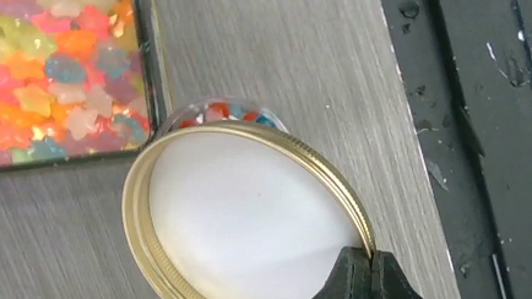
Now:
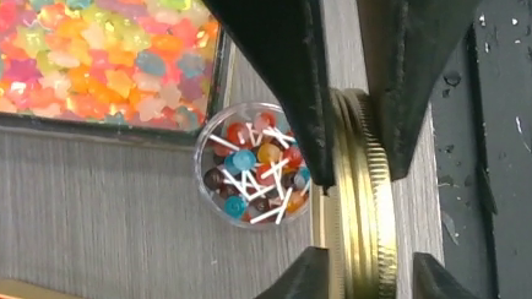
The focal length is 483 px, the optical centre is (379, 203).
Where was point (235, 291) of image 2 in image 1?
hidden
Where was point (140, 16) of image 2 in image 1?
[32, 13]
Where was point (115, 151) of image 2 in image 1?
[57, 177]
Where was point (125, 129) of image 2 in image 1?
[62, 161]
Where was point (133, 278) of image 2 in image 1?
out of view
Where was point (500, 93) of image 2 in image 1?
[466, 18]
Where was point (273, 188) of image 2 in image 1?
hidden
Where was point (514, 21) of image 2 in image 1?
out of view
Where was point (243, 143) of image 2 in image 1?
hidden
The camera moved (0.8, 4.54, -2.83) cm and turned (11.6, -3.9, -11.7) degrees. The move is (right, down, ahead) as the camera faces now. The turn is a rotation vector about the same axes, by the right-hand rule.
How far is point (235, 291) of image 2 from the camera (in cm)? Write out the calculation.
Same point in image 1: hidden, so can't triangulate
Depth: about 35.5 cm
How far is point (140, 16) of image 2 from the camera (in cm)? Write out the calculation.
Same point in image 1: (32, 13)
Lens distortion: too large to triangulate
Depth: about 34.9 cm
